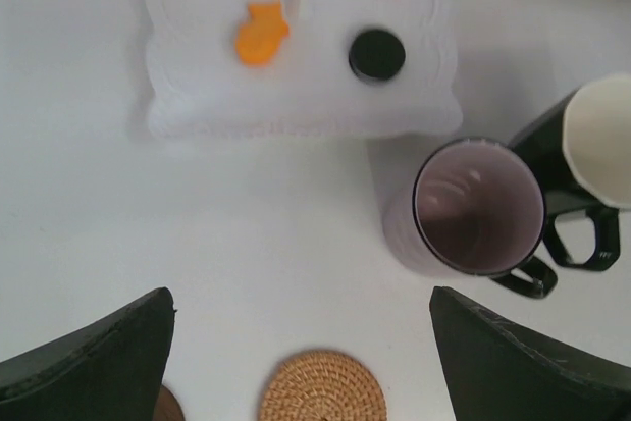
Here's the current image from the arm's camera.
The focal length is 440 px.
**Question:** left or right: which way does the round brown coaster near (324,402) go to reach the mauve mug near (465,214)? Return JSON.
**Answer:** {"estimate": "right"}

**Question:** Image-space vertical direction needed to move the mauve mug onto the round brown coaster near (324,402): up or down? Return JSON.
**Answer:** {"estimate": "down"}

